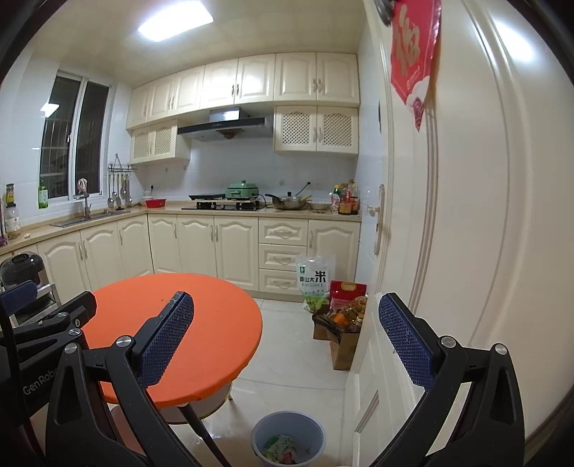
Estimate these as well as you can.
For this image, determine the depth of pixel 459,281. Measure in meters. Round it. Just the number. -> 0.23
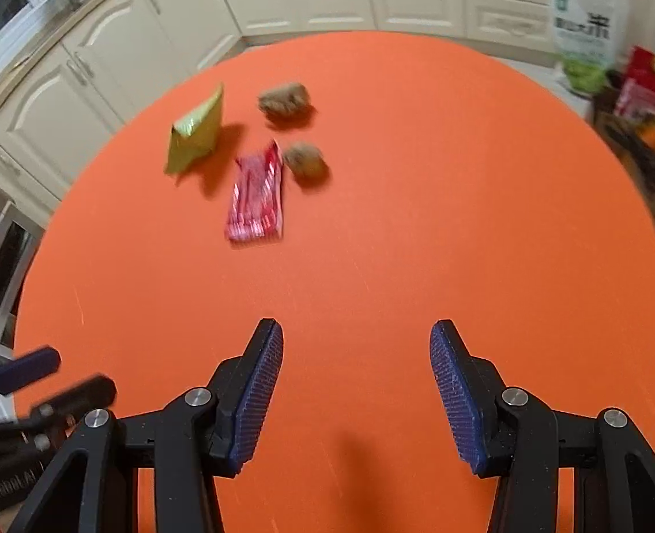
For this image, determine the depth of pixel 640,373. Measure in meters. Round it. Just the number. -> 0.13
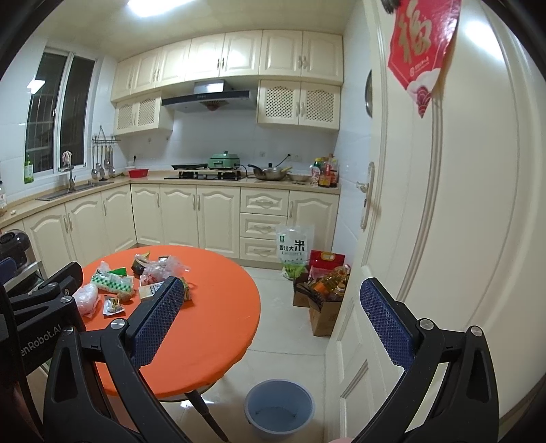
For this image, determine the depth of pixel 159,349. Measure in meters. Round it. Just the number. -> 0.28
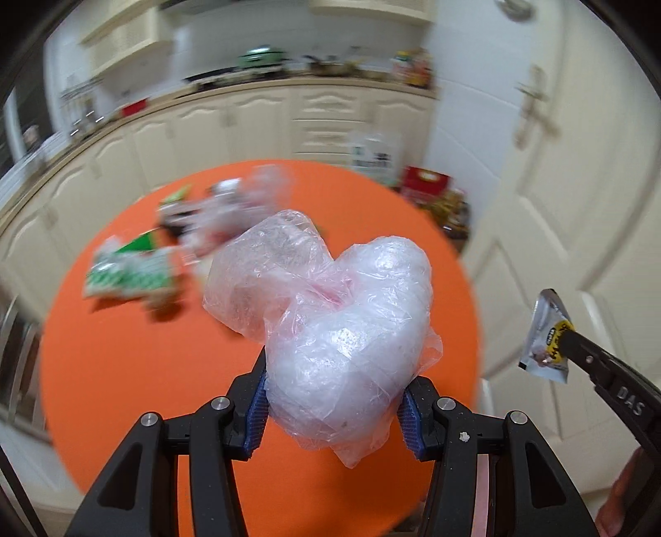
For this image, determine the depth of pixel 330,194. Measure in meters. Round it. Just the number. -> 0.36
